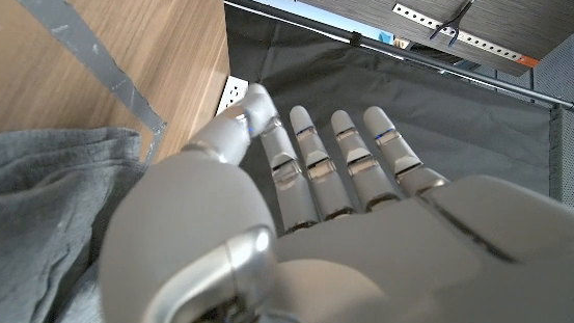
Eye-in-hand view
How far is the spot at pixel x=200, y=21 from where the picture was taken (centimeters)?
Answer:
about 28.3 cm
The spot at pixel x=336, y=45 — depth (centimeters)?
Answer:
about 60.4 cm
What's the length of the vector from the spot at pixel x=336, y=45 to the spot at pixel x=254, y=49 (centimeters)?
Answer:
about 21.3 cm
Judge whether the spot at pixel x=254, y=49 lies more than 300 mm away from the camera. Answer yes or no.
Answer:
yes
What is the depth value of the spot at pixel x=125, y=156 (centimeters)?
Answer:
about 16.4 cm
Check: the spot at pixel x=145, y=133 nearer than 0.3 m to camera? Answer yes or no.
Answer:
yes
